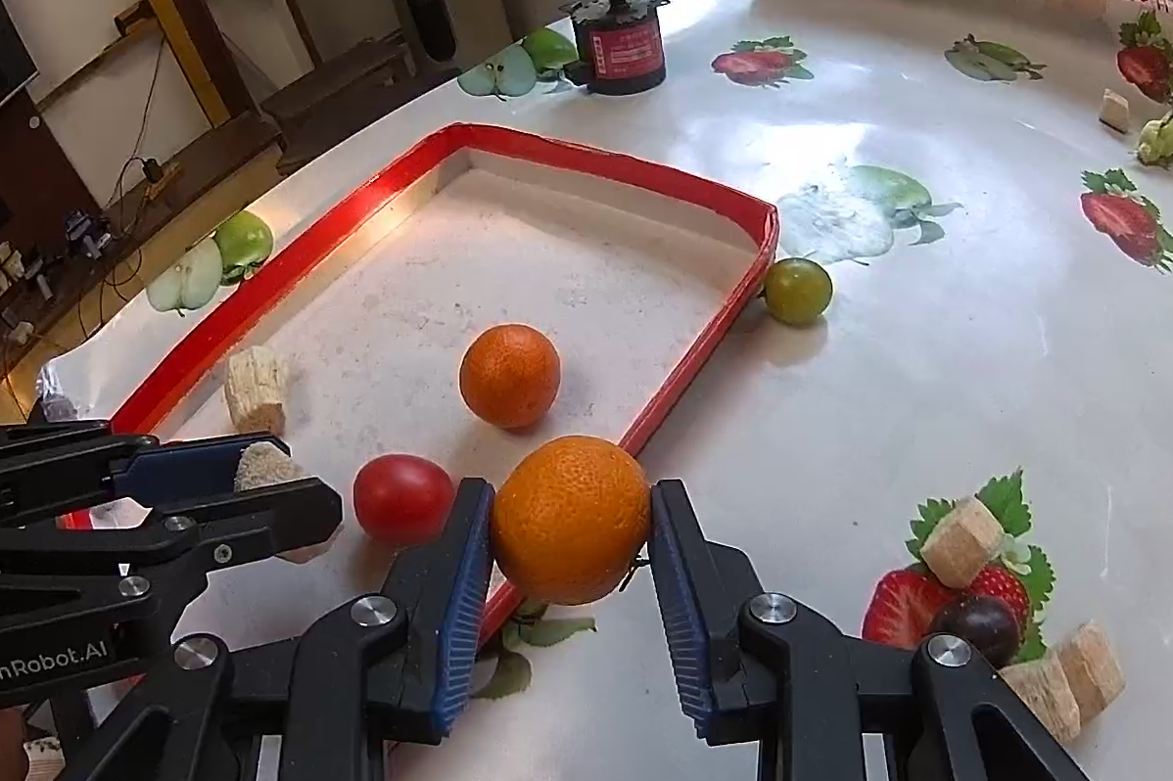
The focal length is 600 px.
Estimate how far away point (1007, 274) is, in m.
0.218
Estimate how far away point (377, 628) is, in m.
0.071
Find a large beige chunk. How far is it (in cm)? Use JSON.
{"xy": [255, 376], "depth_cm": 23.3}
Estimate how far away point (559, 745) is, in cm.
14.7
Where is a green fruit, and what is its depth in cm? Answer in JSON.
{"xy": [798, 288], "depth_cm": 21.7}
